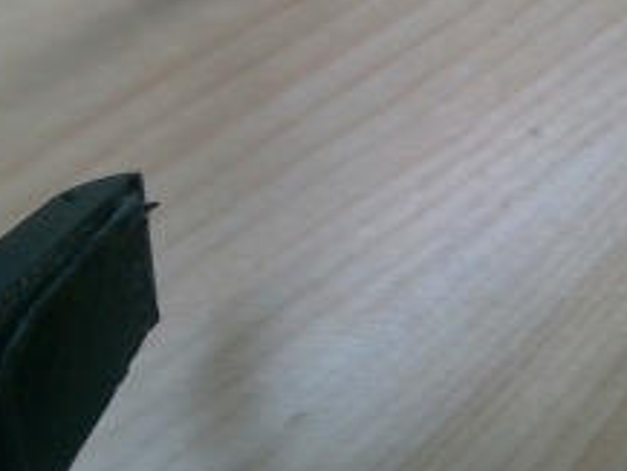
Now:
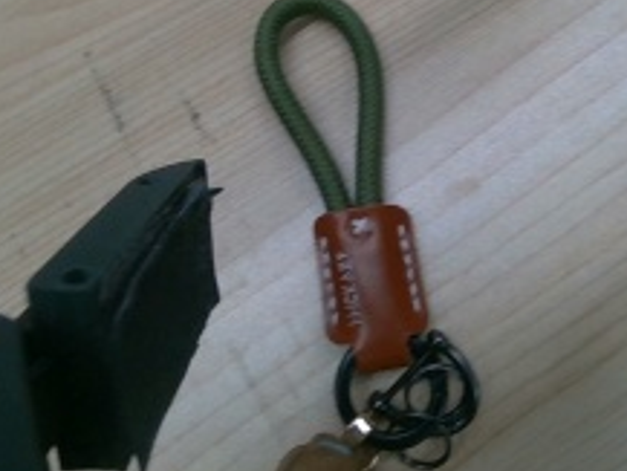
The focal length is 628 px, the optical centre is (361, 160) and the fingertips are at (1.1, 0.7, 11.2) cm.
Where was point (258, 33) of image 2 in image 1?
out of view
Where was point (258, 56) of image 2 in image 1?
out of view
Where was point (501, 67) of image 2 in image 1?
[89, 120]
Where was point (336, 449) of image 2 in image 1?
out of view
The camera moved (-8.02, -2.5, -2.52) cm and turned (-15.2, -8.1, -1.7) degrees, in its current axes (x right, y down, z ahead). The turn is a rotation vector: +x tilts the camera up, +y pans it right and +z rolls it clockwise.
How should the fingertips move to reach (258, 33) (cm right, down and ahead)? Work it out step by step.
Match in image 1: out of view, so can't triangulate
Depth: about 17.6 cm
Right of the camera = (x - centre x) * depth / focal length = (258 - 361) * 17.6 / 628 = -2.9 cm
Down from the camera = (y - centre y) * depth / focal length = (33 - 160) * 17.6 / 628 = -3.6 cm
From the fingertips = (right, down, depth) - fingertips = (-2.9, -3.6, 17.6) - (1.1, 0.7, 11.2) = (-4.0, -4.3, 6.4) cm
Would closing now pinch that exact spot? no
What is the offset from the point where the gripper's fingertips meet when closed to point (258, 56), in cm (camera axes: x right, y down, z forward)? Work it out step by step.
Match in image 1: out of view, so can't triangulate
Depth: about 17.4 cm
Right of the camera = (x - centre x) * depth / focal length = (258 - 361) * 17.4 / 628 = -2.9 cm
Down from the camera = (y - centre y) * depth / focal length = (56 - 160) * 17.4 / 628 = -2.9 cm
From the fingertips = (right, down, depth) - fingertips = (-2.9, -2.9, 17.4) - (1.1, 0.7, 11.2) = (-4.0, -3.6, 6.2) cm
Would closing now pinch that exact spot? no
